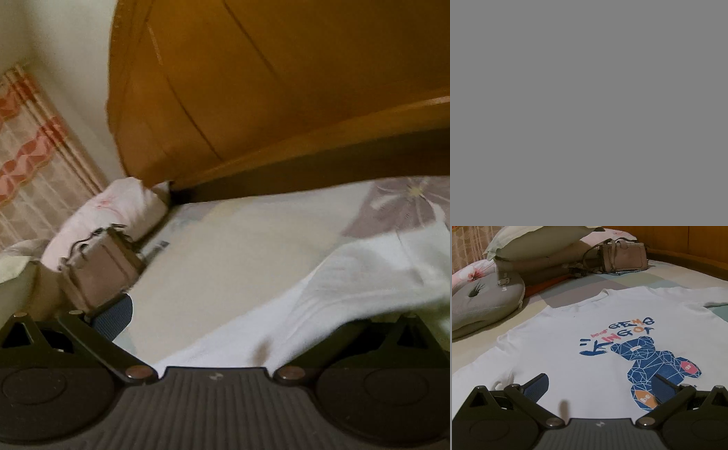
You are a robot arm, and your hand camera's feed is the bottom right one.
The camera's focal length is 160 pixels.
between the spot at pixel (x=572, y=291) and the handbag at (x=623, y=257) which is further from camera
handbag at (x=623, y=257)
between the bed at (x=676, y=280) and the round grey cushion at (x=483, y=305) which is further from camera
bed
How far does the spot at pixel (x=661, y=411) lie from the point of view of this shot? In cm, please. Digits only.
6.4
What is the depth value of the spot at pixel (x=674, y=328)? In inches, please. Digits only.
9.7
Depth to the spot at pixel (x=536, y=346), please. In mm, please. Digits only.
255
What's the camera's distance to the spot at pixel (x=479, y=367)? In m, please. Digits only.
0.242
